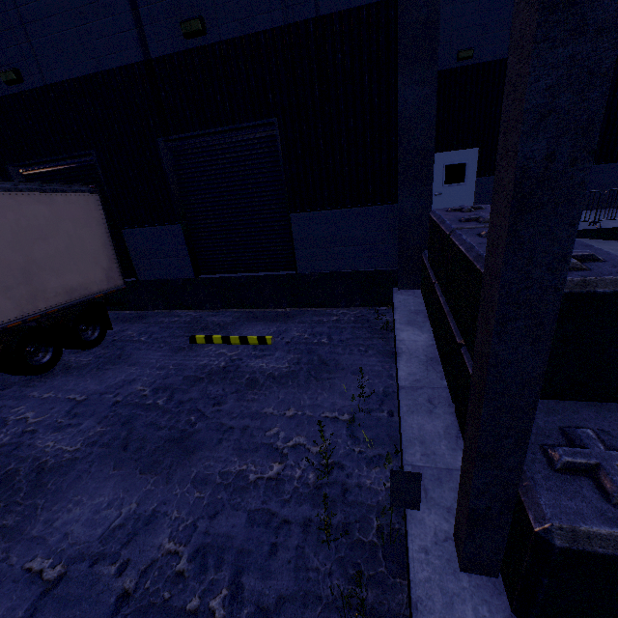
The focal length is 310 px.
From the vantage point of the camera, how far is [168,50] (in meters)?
6.59

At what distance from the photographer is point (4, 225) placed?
6191 millimetres

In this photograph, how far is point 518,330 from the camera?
57.3 inches

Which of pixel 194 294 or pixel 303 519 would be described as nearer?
pixel 303 519

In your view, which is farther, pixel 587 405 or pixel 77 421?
pixel 77 421

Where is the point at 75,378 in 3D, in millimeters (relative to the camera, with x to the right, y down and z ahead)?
(-5000, 1480, 6625)

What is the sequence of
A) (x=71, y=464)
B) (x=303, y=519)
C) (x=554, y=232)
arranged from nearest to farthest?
(x=554, y=232) → (x=303, y=519) → (x=71, y=464)

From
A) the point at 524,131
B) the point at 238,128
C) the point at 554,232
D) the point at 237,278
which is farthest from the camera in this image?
the point at 237,278

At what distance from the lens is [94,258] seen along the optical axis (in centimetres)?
808

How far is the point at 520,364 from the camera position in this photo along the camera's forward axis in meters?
1.52

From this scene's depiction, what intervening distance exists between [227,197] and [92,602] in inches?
293

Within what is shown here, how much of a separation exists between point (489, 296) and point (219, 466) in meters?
3.80

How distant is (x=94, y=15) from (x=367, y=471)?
10.2 metres

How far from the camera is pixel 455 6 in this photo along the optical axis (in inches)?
380

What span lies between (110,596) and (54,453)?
2.68 m

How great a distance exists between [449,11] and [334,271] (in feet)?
31.0

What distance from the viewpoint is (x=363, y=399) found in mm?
4977

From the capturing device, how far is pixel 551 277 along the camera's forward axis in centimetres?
133

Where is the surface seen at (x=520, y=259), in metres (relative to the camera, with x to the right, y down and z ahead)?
(0.91, -0.21, 1.33)

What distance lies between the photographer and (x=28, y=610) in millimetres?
2688

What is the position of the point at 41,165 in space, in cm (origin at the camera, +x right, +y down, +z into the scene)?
(-757, -405, 873)

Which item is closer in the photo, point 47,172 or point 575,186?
point 575,186

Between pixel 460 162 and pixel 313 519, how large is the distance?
1245 centimetres
